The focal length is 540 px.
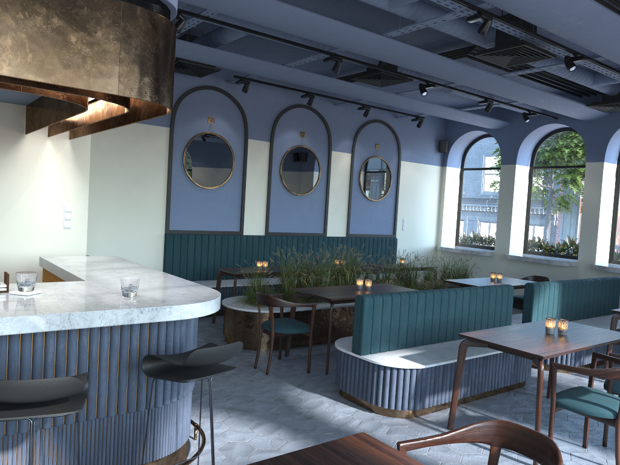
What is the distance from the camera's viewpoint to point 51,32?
8.76ft

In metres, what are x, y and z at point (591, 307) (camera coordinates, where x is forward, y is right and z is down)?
(6.88, 3.61, 0.97)

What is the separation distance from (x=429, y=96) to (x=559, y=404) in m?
7.66

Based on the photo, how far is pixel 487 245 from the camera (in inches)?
437

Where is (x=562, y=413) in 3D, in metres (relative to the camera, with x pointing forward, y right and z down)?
(4.67, 2.20, 1.57)

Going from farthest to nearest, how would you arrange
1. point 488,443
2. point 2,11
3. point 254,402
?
point 254,402
point 2,11
point 488,443

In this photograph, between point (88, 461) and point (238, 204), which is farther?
point (238, 204)

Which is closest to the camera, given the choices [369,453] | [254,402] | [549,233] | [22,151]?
[369,453]

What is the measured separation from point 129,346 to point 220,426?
4.41ft

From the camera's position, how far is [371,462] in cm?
193

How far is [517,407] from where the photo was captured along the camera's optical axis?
476cm

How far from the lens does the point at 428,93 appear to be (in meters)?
10.0

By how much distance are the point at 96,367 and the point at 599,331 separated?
396 centimetres

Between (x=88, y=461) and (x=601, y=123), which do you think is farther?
(x=601, y=123)

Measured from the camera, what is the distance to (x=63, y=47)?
8.88 ft

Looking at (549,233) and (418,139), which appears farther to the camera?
(418,139)

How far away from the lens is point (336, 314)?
663 centimetres

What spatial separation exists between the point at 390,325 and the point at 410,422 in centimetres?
81

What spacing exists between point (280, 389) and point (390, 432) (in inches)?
46.7

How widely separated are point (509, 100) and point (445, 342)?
547cm

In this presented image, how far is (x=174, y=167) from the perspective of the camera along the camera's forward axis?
782cm

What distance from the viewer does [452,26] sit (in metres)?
5.57

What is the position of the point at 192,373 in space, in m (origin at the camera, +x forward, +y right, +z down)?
(2.70, -0.59, 0.71)
